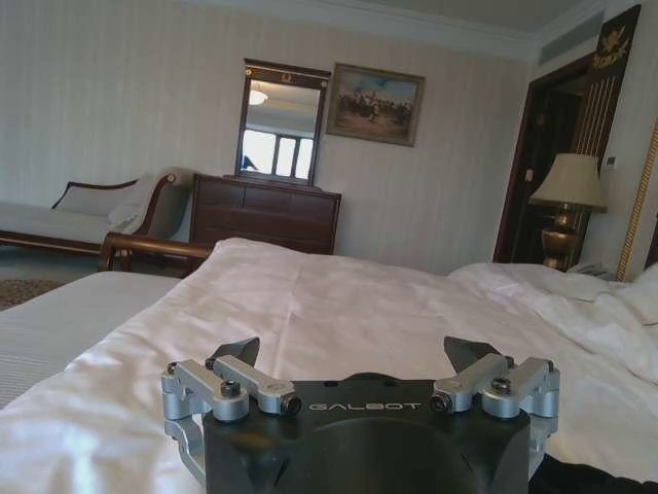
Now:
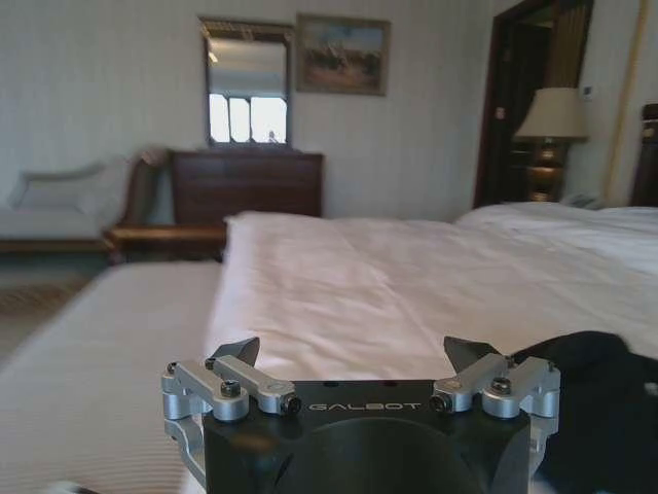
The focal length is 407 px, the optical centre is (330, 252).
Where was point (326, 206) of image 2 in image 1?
[339, 245]
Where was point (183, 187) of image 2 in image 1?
[203, 210]
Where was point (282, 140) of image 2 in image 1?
[305, 177]
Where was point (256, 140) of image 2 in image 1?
[281, 174]
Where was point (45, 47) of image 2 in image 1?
[108, 74]
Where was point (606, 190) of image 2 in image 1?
[621, 265]
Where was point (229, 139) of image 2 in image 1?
[257, 171]
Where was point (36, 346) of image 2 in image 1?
out of view
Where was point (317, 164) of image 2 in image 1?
[334, 203]
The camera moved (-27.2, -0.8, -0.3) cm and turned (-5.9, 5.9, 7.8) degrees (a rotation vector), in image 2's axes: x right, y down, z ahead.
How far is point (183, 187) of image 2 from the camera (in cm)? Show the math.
Same point in image 1: (203, 210)
Lens distortion: small
Without the rotation = (203, 210) rotated by (5.9, -5.9, -7.8) degrees = (145, 186)
Disparity in x = 145 - 183 = -38 px
Pixels from centre = 145 - 330 = -185 px
Depth = (focal length · move right - pixels from centre · move ahead) / disparity = (407 · (-27.2) - (-185) · (-0.3)) / (-38) = (-11070.4 - 55.5) / (-38) = -11125.9 / (-38) = 292.8 cm
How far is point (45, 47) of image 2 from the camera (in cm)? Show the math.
Same point in image 1: (108, 74)
Lens distortion: small
Without the rotation = (108, 74) rotated by (5.9, -5.9, -7.8) degrees = (8, 46)
Disparity in x = 8 - 45 = -37 px
Pixels from centre = 8 - 330 = -322 px
Depth = (focal length · move right - pixels from centre · move ahead) / disparity = (407 · (-27.2) - (-322) · (-0.3)) / (-37) = (-11070.4 - 96.6) / (-37) = -11167 / (-37) = 301.8 cm
